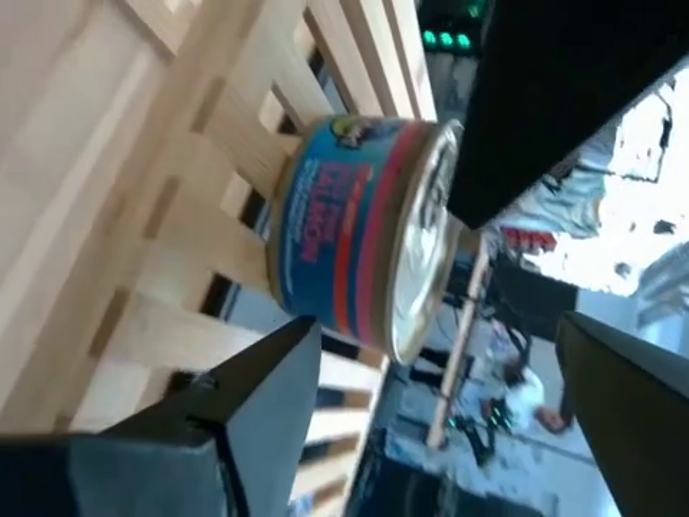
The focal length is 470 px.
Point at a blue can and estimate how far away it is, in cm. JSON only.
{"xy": [355, 229], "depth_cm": 13.5}
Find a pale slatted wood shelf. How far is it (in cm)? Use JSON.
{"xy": [204, 129], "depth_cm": 10.8}
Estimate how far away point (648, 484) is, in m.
0.073
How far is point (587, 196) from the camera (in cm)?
401.3
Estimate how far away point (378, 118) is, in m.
0.152
